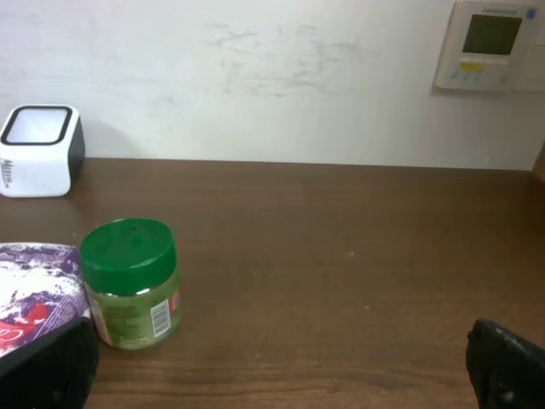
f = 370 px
One person says the green-capped jar is left of the purple-and-white packet at (0, 289) in the camera view; another says right. Which word did the correct person use: right or left?
Right.
To get the purple-and-white packet at (0, 289) centred in the shot as soon as possible, should the camera turn left or right?
Left.
Could the gripper sweep through the whole left half of the photo and hit the green-capped jar?
Yes.
